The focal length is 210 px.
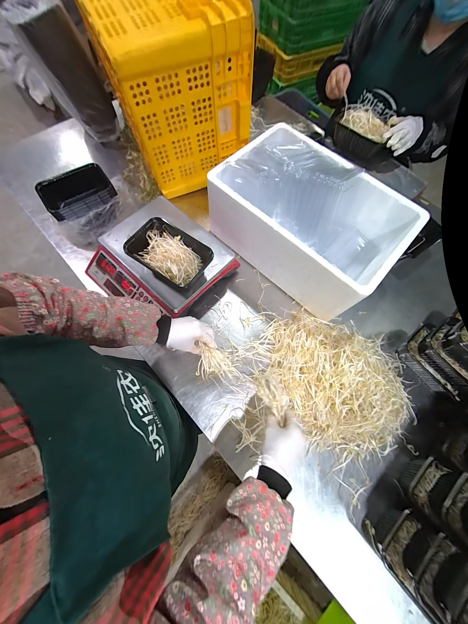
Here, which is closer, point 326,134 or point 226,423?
point 226,423

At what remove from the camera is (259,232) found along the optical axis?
532 millimetres

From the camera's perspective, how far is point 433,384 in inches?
22.06

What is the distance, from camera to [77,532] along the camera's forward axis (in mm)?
175

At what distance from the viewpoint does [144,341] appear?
416 mm

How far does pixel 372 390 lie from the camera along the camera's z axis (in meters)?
0.489

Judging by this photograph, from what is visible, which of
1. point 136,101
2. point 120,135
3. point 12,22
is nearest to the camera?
point 136,101

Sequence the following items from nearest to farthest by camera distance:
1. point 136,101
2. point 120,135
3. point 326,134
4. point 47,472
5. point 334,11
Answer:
1. point 47,472
2. point 136,101
3. point 120,135
4. point 326,134
5. point 334,11

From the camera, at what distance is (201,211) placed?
0.751m

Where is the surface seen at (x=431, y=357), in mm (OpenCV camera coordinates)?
(479, 109, 517)

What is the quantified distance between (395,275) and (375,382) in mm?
389

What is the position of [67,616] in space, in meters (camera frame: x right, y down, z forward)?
(-0.116, 0.212, 0.149)

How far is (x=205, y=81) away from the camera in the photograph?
1.687 ft

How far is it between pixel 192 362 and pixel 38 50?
37.08 inches

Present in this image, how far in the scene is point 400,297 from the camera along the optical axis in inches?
26.50

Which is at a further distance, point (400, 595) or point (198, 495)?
point (198, 495)

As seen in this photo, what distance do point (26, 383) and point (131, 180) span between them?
0.795 metres

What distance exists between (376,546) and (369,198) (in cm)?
80.8

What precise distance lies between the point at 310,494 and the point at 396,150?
3.233 feet

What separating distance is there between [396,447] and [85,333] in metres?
0.735

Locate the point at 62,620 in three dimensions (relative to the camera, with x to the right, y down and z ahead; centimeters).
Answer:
(-11.8, 21.2, 14.6)

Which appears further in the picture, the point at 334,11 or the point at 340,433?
the point at 334,11

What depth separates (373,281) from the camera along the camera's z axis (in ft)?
1.463
